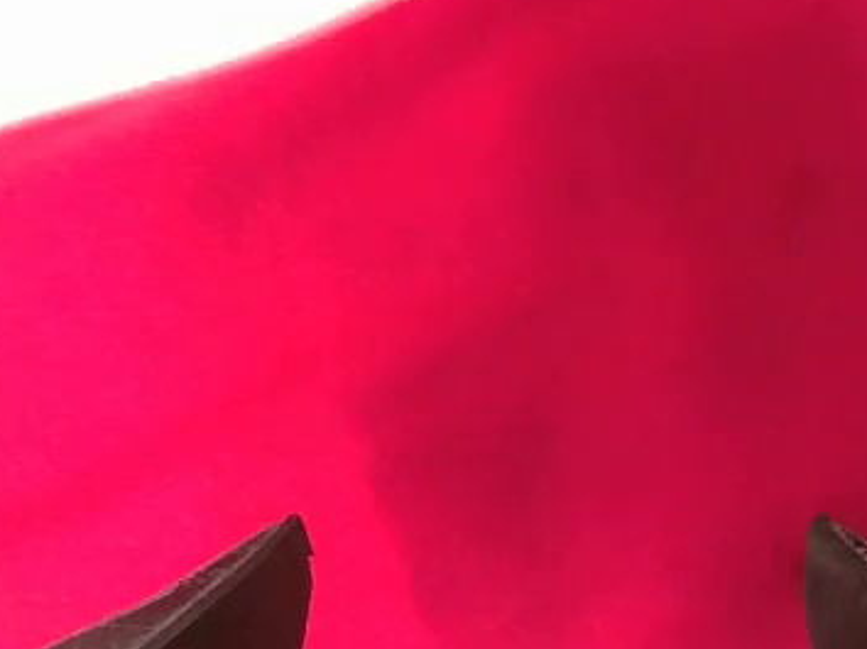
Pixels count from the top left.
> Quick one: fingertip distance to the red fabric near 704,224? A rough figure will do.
56 millimeters
